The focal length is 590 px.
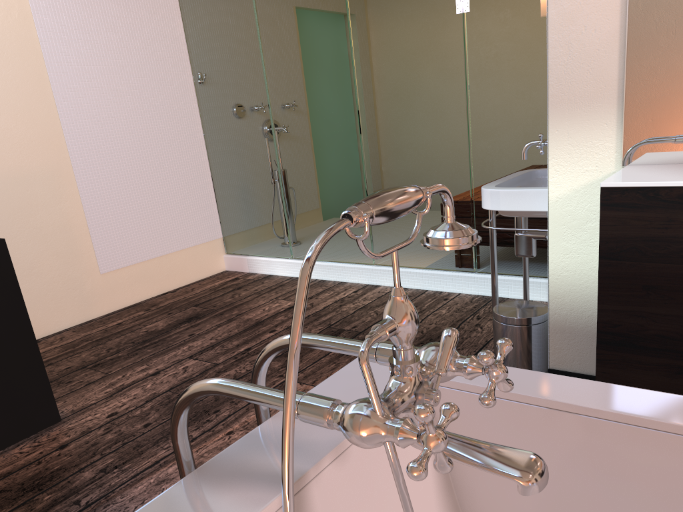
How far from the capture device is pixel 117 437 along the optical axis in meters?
2.24

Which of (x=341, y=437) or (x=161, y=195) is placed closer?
(x=341, y=437)

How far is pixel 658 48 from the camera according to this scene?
5.59ft

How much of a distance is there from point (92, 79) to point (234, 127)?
37.3 inches

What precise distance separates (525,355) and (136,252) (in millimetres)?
2675

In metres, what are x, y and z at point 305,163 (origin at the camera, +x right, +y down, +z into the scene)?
(-0.24, -0.76, 3.87)

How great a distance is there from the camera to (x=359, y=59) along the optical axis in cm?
343

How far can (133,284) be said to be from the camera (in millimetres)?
3923

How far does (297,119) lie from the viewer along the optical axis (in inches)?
150

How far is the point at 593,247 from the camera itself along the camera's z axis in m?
1.99

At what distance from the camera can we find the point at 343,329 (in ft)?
10.2

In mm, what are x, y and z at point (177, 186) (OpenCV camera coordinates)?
(-1153, -655, 4145)

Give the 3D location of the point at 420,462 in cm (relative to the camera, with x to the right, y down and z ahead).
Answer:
(7, 16, 52)

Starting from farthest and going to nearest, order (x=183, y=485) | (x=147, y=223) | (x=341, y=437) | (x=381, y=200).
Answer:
1. (x=147, y=223)
2. (x=341, y=437)
3. (x=183, y=485)
4. (x=381, y=200)

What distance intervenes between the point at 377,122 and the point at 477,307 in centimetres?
123

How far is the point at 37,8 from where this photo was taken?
3.30m

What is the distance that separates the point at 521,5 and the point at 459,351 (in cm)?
170

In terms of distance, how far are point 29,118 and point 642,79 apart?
3060 mm

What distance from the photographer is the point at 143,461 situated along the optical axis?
2.07m

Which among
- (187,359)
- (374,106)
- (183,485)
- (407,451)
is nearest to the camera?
(183,485)

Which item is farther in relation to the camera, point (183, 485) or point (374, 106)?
point (374, 106)

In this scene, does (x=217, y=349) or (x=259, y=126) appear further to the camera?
(x=259, y=126)

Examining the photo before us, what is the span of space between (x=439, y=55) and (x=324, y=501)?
285 centimetres
